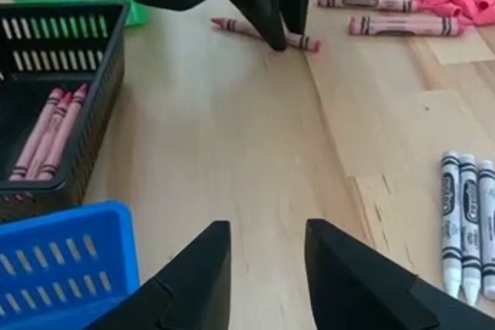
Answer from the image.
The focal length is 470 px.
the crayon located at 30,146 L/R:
Left.
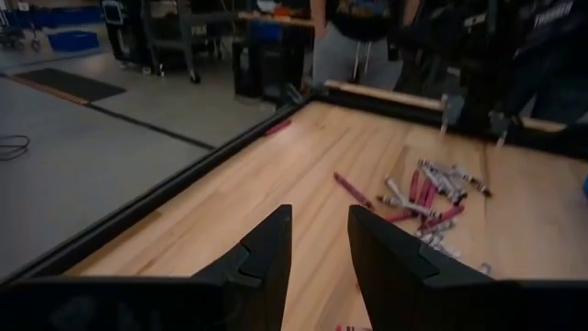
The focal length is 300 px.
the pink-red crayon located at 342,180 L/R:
Right.
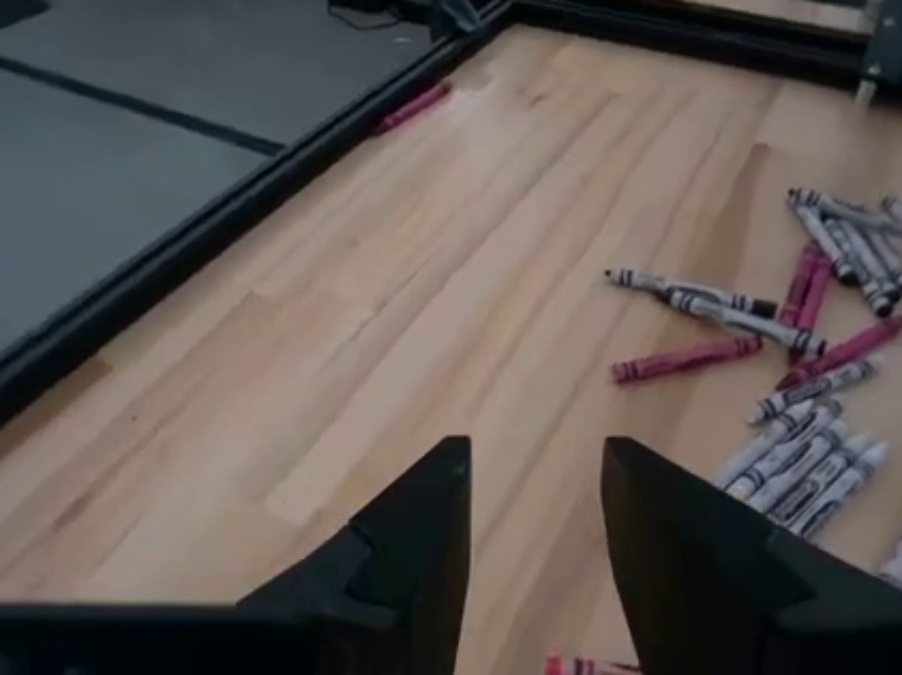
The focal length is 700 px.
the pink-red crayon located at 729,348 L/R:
Right.
